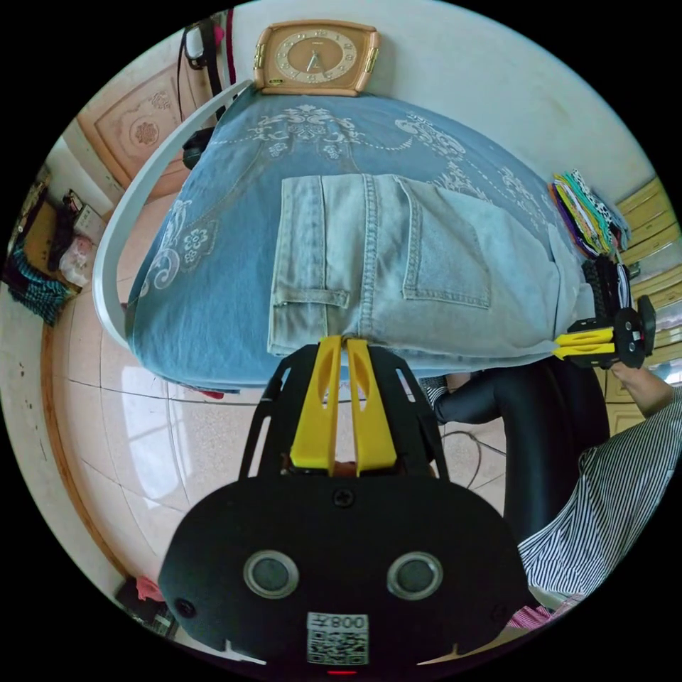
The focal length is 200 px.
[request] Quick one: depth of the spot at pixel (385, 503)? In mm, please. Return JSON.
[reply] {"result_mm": 46}
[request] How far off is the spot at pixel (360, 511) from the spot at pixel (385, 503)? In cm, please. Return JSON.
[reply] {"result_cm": 0.7}
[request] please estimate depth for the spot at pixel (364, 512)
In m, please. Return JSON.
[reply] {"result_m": 0.044}
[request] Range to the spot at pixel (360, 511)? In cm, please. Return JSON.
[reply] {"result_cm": 4.4}
